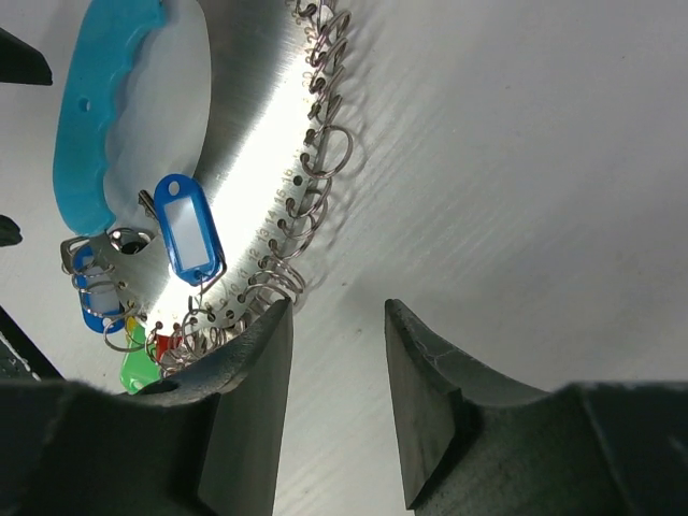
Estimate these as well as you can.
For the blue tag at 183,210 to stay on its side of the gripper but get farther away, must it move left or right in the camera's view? Left.
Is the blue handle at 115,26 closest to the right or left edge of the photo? Left.
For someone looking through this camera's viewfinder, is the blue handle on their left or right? Left.
